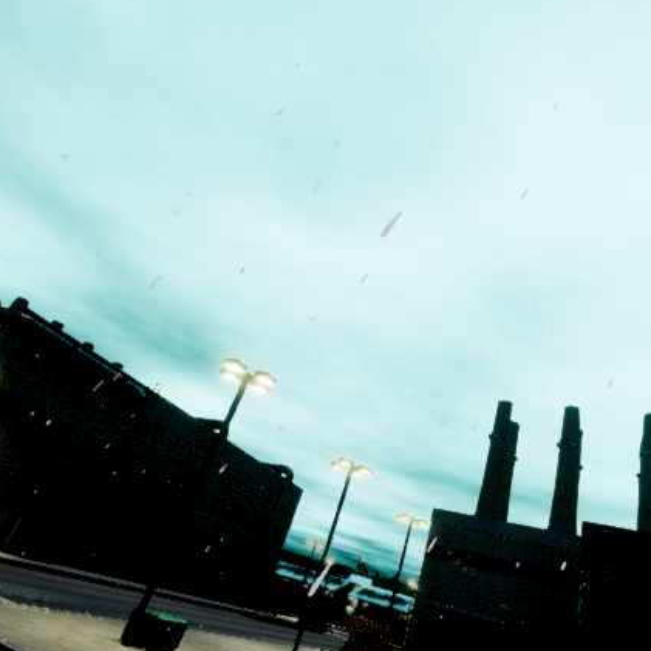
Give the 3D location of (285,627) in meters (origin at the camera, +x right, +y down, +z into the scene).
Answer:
(-3.65, 30.98, 50.09)

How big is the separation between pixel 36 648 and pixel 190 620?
21072mm

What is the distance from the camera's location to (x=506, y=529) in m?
32.1

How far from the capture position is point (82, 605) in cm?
2467

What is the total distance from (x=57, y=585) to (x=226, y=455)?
25.5 m

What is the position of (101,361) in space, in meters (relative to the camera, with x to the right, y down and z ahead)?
(-17.68, 3.14, 43.26)

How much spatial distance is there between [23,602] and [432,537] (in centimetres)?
2406

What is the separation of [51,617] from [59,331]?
88.0 feet

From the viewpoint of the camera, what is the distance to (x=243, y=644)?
25.1m

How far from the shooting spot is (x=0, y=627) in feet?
46.7

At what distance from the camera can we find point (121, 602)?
30.4 meters

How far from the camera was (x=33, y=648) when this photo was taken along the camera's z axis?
42.2 ft

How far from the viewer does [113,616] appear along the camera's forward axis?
24.0m

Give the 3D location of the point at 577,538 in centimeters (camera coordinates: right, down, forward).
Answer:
(1665, 1407, 2971)

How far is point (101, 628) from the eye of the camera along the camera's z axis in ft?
59.7

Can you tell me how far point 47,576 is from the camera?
32.9 meters
